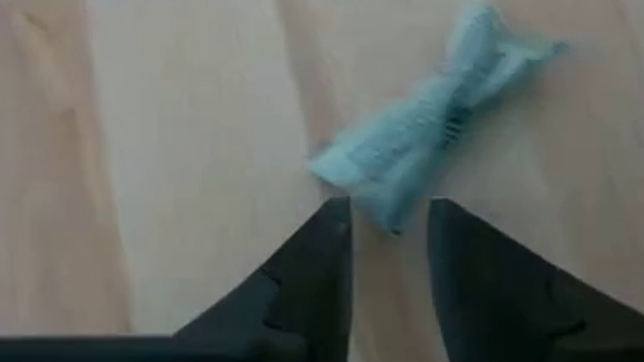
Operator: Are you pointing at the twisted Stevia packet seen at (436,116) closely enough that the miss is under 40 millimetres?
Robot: Yes.
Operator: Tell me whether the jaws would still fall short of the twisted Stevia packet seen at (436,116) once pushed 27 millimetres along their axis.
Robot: No.
